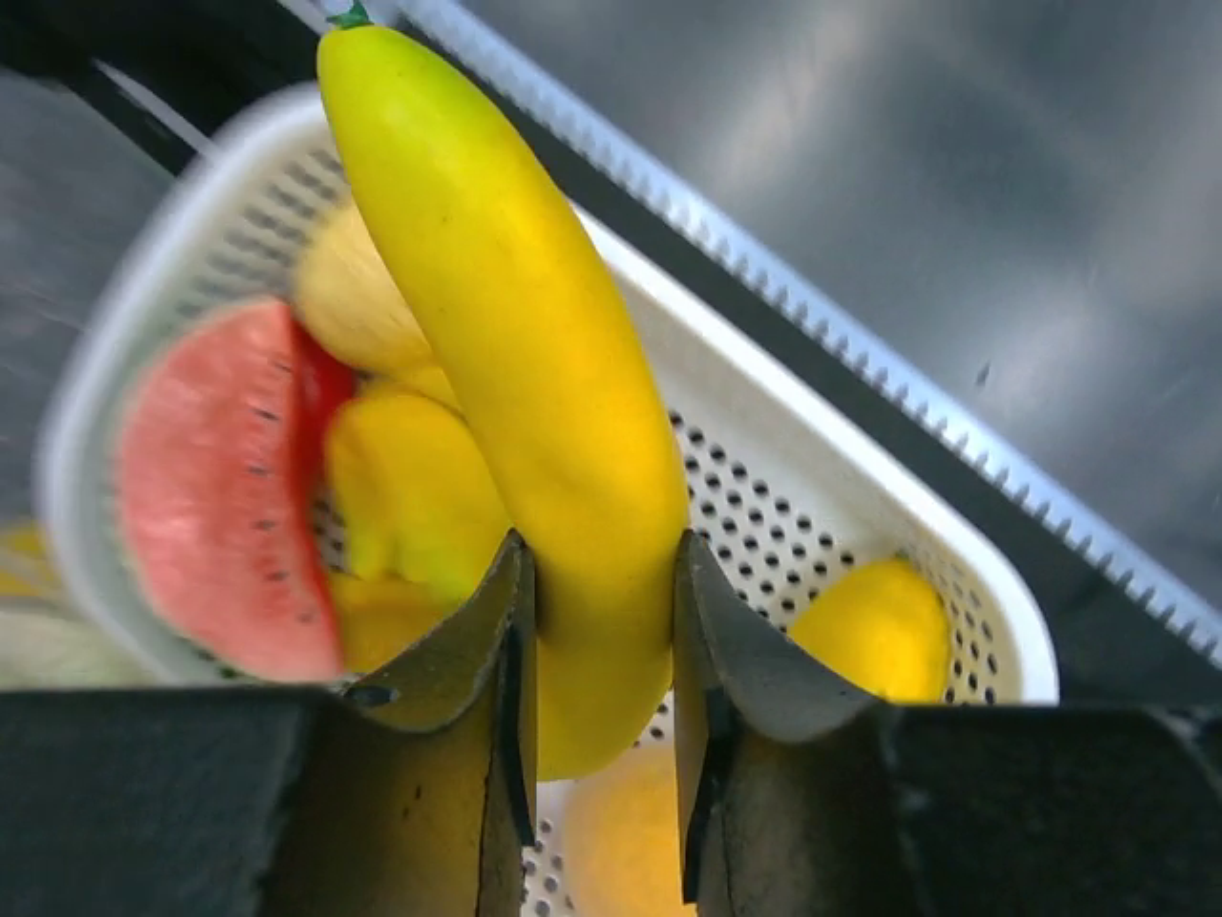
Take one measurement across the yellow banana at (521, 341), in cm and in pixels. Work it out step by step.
Actual size: about 13.0 cm
Edges: (428, 49), (645, 724)
Apparent size = sqrt((645 - 428)^2 + (724 - 49)^2) = 709 px
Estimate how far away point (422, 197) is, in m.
0.11
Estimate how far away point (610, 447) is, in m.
0.12
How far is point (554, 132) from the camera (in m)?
0.33
